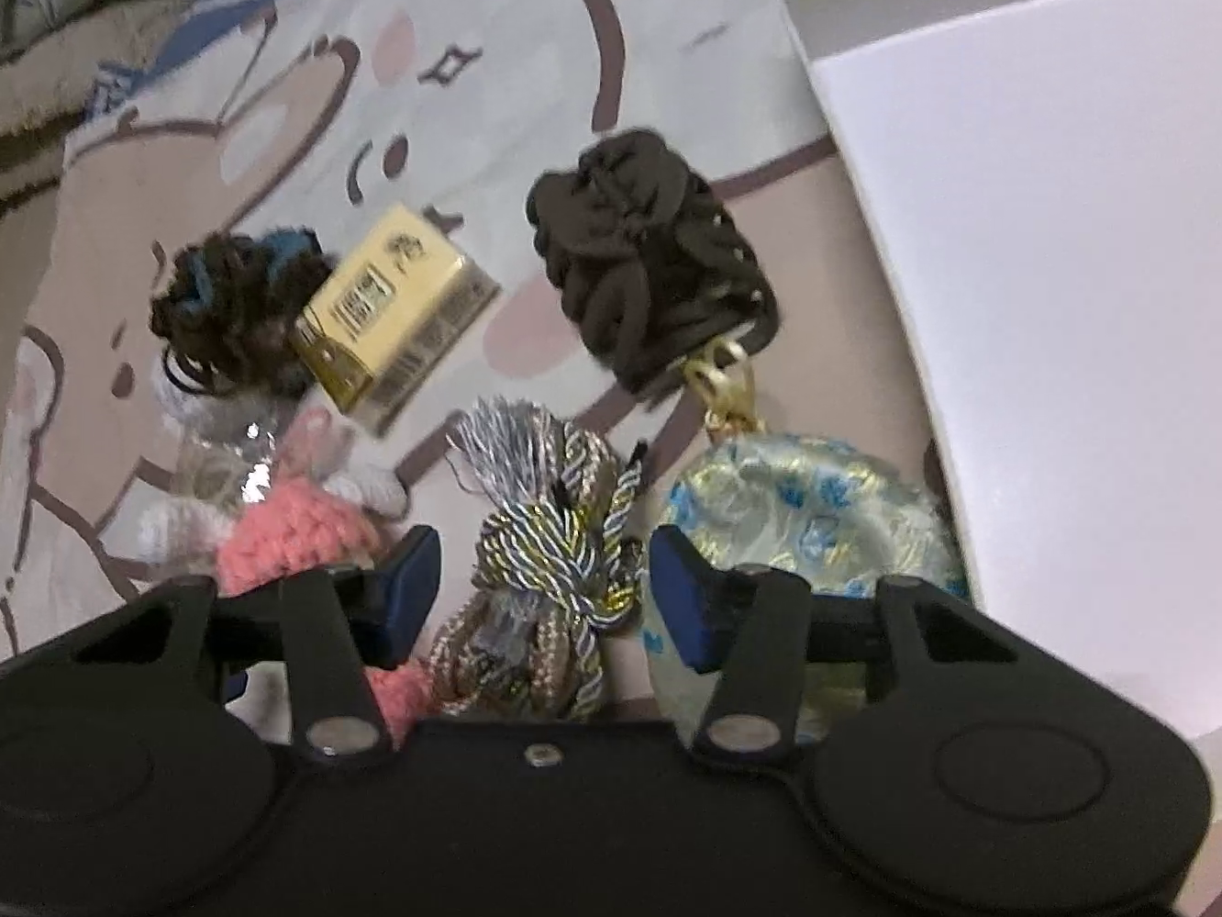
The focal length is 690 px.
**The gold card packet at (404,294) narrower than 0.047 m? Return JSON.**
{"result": false}

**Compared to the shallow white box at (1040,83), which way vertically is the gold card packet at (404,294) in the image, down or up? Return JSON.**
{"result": "down"}

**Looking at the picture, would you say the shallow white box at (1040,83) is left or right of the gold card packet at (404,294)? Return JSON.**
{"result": "right"}

